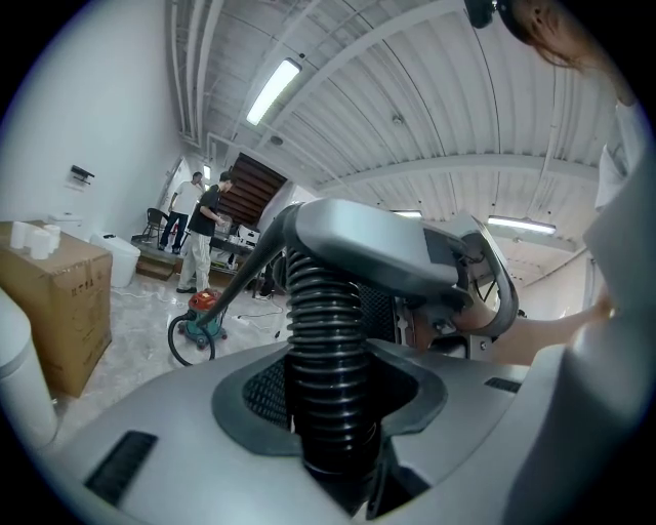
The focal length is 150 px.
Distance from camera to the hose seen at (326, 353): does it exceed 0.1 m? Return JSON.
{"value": false}
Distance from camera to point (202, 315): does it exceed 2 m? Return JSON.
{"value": false}
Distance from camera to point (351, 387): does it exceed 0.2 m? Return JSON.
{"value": false}
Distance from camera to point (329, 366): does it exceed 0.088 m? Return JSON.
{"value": false}
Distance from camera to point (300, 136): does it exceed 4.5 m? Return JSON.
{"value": false}
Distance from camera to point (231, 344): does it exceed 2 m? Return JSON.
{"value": false}
